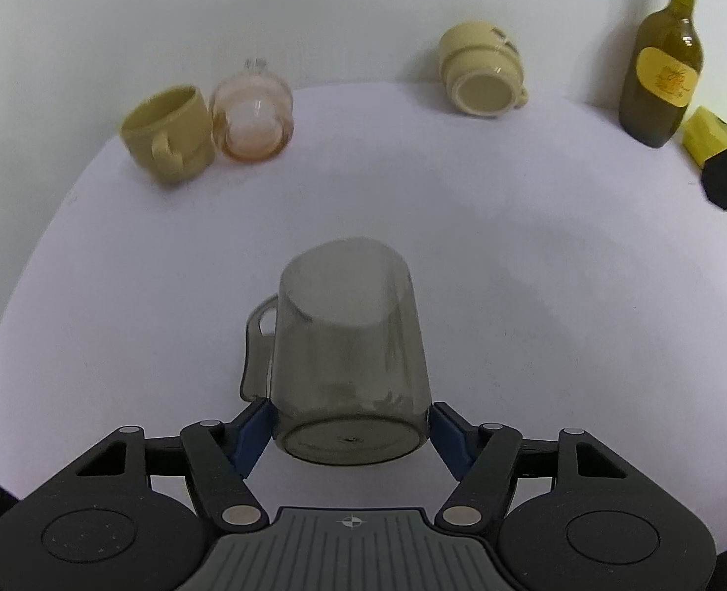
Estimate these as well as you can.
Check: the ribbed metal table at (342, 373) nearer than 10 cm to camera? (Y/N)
I don't see a ribbed metal table.

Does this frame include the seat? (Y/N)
N.

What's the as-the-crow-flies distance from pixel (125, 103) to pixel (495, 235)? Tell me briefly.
The Euclidean distance from pixel (125, 103) to pixel (495, 235) measures 49.5 cm.

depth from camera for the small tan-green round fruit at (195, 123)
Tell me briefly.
This photo doesn't show any small tan-green round fruit.

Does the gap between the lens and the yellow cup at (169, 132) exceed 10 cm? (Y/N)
Y.

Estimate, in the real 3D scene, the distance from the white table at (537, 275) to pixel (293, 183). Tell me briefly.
From the white table at (537, 275) to pixel (293, 183) it is 21.7 cm.

